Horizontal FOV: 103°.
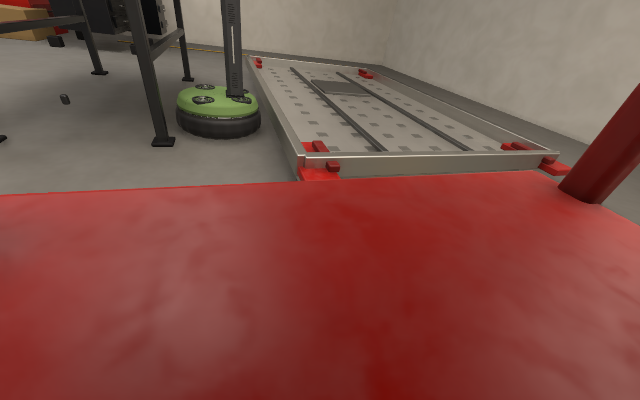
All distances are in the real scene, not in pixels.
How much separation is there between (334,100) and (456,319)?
2.65m

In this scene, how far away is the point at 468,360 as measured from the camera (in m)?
0.12

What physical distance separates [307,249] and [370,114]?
2.36 metres

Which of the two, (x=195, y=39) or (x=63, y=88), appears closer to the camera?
(x=63, y=88)

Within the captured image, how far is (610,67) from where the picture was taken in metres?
2.81

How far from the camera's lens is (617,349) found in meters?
0.13

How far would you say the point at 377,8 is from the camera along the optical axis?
19.792 ft

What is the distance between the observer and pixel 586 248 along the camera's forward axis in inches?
7.82

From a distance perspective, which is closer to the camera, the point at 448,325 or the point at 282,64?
the point at 448,325

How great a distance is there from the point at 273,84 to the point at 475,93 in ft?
11.66

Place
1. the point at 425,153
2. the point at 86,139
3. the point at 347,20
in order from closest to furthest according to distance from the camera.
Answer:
1. the point at 425,153
2. the point at 86,139
3. the point at 347,20

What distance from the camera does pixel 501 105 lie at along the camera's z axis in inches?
155.19

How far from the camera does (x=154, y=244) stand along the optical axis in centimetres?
14.5

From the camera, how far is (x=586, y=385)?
11.4 cm

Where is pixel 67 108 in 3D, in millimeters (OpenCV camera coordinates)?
(-1818, -659, 1844)

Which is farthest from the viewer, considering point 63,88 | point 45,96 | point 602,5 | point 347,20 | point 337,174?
point 347,20

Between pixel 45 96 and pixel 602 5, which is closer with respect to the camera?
pixel 45 96

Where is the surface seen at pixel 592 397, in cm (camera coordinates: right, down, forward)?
(11.7, 8.5, 11.0)

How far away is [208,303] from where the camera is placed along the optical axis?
12.1cm

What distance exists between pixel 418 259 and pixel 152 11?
5761mm

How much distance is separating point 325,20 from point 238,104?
5.45 metres

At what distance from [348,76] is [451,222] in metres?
4.12

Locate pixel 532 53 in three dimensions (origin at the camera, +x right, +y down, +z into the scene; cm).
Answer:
(290.5, -200.3, 350.0)
